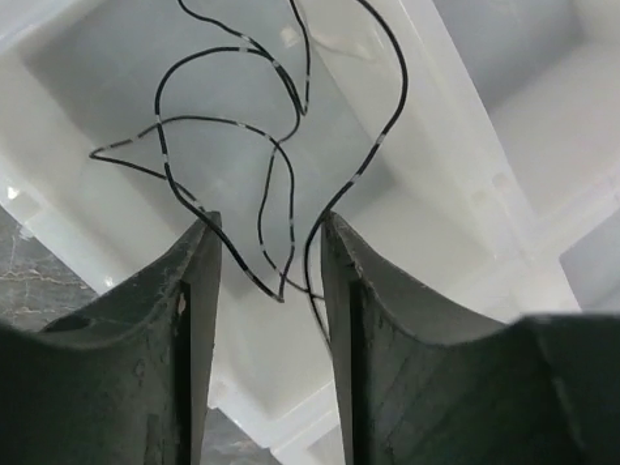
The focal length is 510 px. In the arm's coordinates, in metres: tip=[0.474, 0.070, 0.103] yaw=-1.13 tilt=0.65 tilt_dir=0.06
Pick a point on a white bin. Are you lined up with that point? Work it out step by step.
White bin: pixel (31, 162)
Going straight down, the gripper lands at: (219, 153)
Offset right in the picture ≈ -0.064 m
Offset up in the picture ≈ 0.020 m
Picture right, in the arm's axes = (cos(yaw), sin(yaw)) = (cos(-1.13), sin(-1.13)) = (0.427, -0.904)
Picture up, in the arm's axes = (-sin(yaw), cos(yaw)) = (0.904, 0.427)
Move = offset right * picture right + offset up * picture up = -0.064 * (0.427, -0.904) + 0.020 * (0.904, 0.427) = (-0.009, 0.066) m
New position = tip + move = (0.474, 0.070) + (-0.009, 0.066) = (0.465, 0.136) m
Length of the move = sqrt((-0.009)^2 + 0.066^2) = 0.067 m
Lined up (within 0.02 m)? 0.067 >= 0.02, so no
